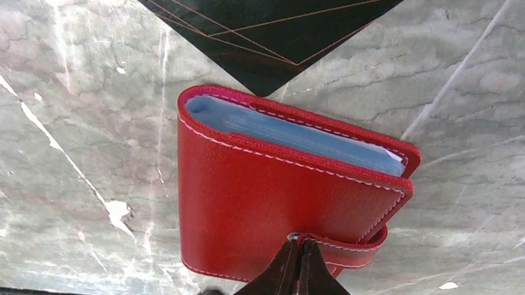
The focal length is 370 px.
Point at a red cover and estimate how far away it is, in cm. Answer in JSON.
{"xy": [264, 192], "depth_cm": 12.3}
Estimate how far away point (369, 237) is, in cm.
14.0
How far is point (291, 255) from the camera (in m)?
0.12
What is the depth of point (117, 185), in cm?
16.0
